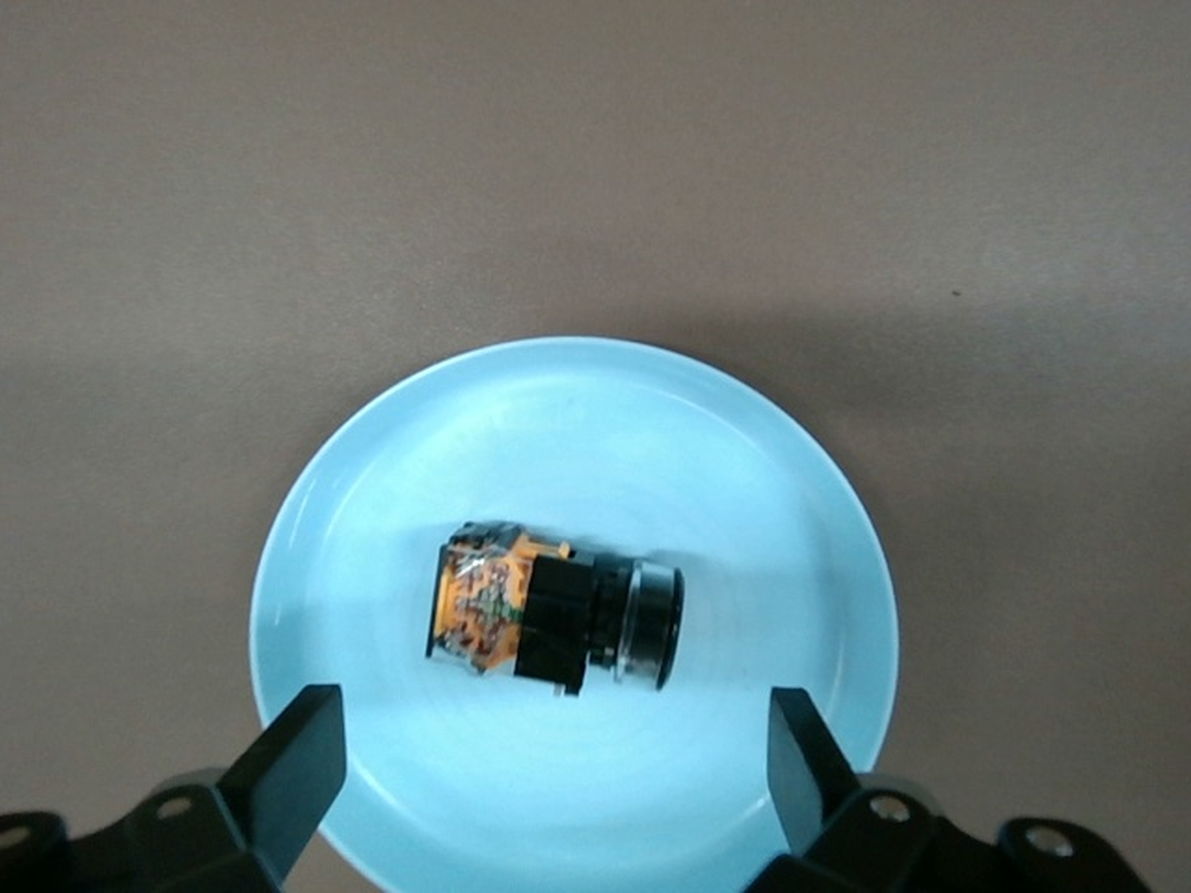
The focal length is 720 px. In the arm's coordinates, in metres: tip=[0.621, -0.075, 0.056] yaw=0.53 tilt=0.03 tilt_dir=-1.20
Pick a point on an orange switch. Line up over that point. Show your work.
Orange switch: pixel (555, 626)
Spot straight below the gripper: (562, 680)
Error right in the image ≈ -0.001 m
Error up in the image ≈ 0.014 m
Image right, in the arm's axes = (cos(yaw), sin(yaw)) = (cos(0.53), sin(0.53)) = (0.863, 0.506)
Image up, in the arm's axes = (-sin(yaw), cos(yaw)) = (-0.506, 0.863)
Move = error right × image right + error up × image up = -0.001 × (0.863, 0.506) + 0.014 × (-0.506, 0.863) = (-0.008, 0.012) m
New position = tip + move = (0.621, -0.075) + (-0.008, 0.012) = (0.613, -0.063) m
Length of the move = √((-0.008)² + 0.012²) = 0.014 m
Already lined up (within 0.02 m)? 0.014 < 0.02, so yes
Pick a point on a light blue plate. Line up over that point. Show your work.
Light blue plate: pixel (559, 428)
Spot straight below the gripper: (562, 680)
Error right in the image ≈ 0.000 m
Error up in the image ≈ 0.064 m
Image right, in the arm's axes = (cos(yaw), sin(yaw)) = (cos(0.53), sin(0.53)) = (0.863, 0.506)
Image up, in the arm's axes = (-sin(yaw), cos(yaw)) = (-0.506, 0.863)
Move = error right × image right + error up × image up = 0.000 × (0.863, 0.506) + 0.064 × (-0.506, 0.863) = (-0.032, 0.055) m
New position = tip + move = (0.621, -0.075) + (-0.032, 0.055) = (0.589, -0.020) m
Length of the move = √((-0.032)² + 0.055²) = 0.064 m
Already lined up (within 0.02 m)? 0.064 ≥ 0.02, so no
